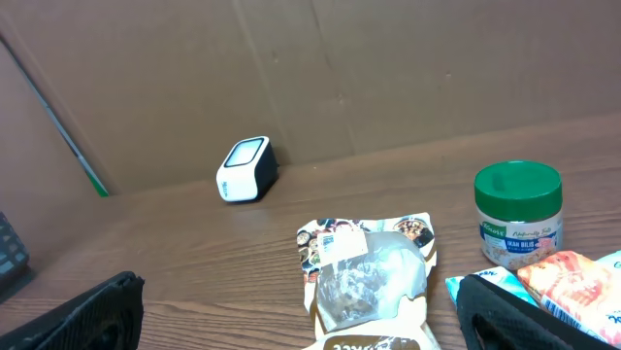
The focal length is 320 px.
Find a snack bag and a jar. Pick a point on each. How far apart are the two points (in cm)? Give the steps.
Snack bag: pixel (367, 258), depth ≈ 29.4 cm
Jar: pixel (518, 185), depth ≈ 26.7 cm
Gap in the image plane ≈ 14.3 cm
Depth gap = 29.4 − 26.7 = 2.7 cm
Total distance = √(gap in the image plane² + depth gap²) = √(14.3² + 2.7²) = 14.6 cm
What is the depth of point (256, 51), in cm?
60.8
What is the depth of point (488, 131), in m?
0.54
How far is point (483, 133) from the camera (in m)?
0.55
